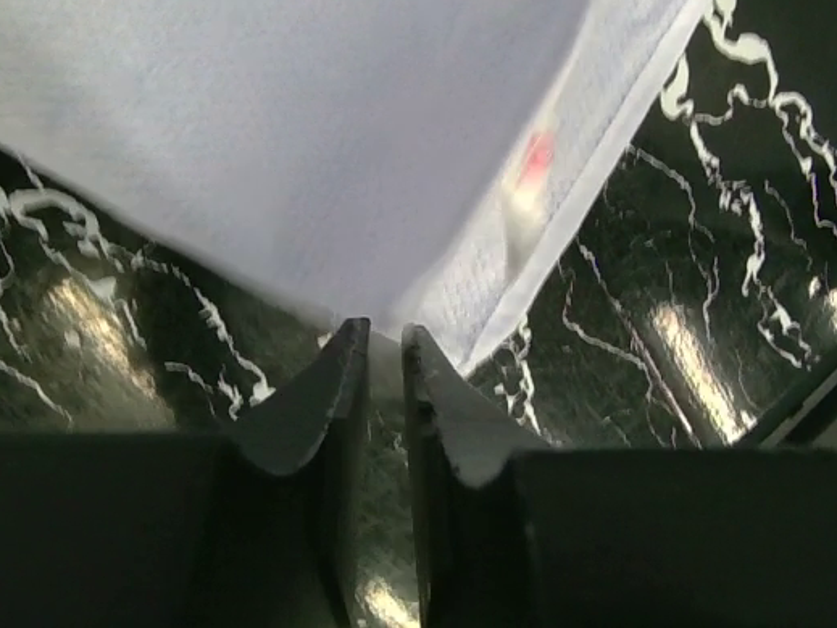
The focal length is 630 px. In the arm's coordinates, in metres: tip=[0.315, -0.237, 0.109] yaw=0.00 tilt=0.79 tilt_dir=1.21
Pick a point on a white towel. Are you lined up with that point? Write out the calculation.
White towel: pixel (318, 75)
Spot straight below the gripper: (306, 276)
Offset right in the picture ≈ 0.004 m
Offset up in the picture ≈ 0.074 m
Picture right, in the arm's axes = (cos(yaw), sin(yaw)) = (cos(0.00), sin(0.00)) = (1.000, 0.000)
Picture up, in the arm's axes = (-sin(yaw), cos(yaw)) = (0.000, 1.000)
Move = offset right × picture right + offset up × picture up = 0.004 × (1.000, 0.000) + 0.074 × (0.000, 1.000) = (0.004, 0.074) m
New position = tip + move = (0.315, -0.237) + (0.004, 0.074) = (0.319, -0.163) m
Length of the move = √(0.004² + 0.074²) = 0.074 m
Lined up (within 0.02 m)? 0.074 ≥ 0.02, so no
